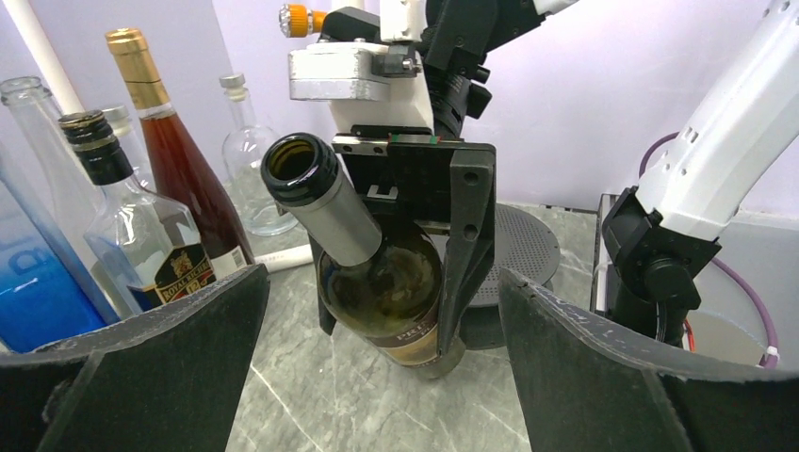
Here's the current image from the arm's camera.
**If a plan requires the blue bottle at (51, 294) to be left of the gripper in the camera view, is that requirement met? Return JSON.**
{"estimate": "yes"}

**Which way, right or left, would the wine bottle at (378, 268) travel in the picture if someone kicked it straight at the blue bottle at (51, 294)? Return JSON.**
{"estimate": "left"}

